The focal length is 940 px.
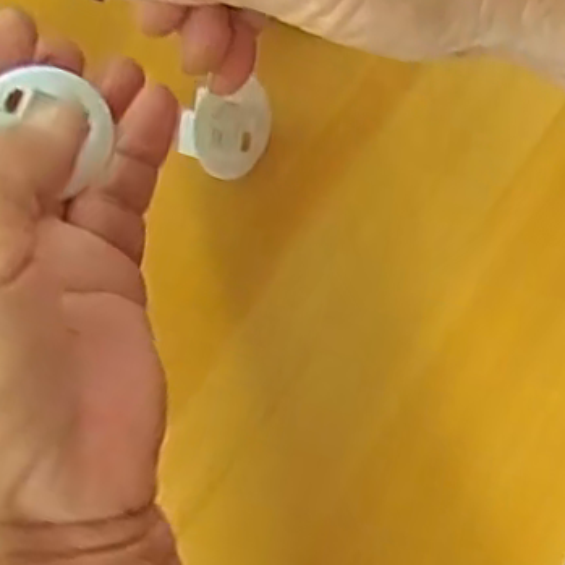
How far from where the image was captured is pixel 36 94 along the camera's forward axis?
0.233 metres

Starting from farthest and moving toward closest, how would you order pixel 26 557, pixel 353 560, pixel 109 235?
pixel 353 560 → pixel 109 235 → pixel 26 557

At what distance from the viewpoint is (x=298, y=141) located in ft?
1.008

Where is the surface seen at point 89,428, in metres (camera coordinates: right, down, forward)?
(-0.038, 0.029, 0.206)

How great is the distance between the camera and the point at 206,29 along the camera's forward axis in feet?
0.796

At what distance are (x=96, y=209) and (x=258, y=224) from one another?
0.231 ft

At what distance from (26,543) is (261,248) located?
0.424 ft

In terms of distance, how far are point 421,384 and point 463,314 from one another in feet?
0.089

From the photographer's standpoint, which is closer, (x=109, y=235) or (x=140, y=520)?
(x=140, y=520)

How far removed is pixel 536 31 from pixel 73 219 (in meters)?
0.125

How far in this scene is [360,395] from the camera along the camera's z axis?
288mm

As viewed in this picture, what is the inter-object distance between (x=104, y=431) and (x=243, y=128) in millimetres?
123

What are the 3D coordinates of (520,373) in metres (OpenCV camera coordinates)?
(0.073, 0.028, 0.288)

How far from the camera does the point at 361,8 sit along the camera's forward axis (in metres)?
0.214

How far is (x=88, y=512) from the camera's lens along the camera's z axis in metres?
0.201

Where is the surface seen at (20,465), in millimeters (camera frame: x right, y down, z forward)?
(-47, 32, 186)

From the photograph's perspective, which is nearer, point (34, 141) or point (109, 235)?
point (34, 141)

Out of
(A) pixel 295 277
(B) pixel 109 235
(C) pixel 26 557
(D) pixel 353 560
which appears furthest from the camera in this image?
(A) pixel 295 277

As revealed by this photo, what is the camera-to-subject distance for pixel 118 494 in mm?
207

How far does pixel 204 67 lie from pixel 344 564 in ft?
0.457

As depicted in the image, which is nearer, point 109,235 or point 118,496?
point 118,496

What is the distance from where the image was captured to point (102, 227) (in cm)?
24.2

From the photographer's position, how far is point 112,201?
0.794 ft
